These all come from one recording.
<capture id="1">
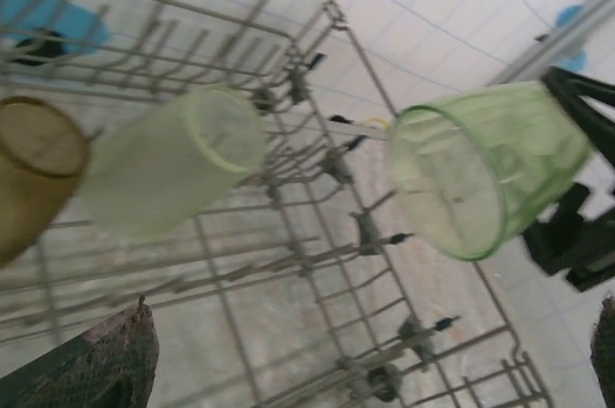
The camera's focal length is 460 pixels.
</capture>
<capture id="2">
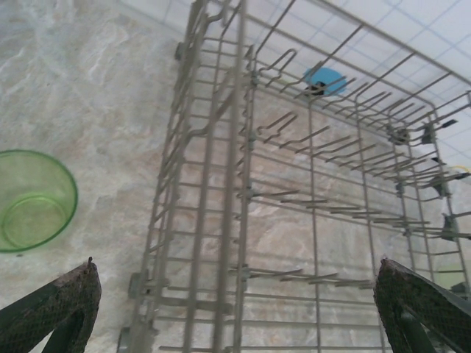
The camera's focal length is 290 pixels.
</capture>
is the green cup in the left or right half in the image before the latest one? right
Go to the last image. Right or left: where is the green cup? left
